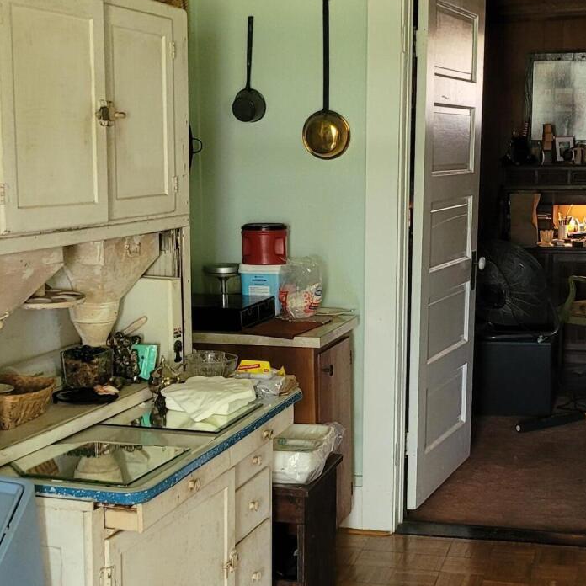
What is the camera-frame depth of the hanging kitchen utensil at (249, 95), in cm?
440.5
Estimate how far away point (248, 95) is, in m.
4.368
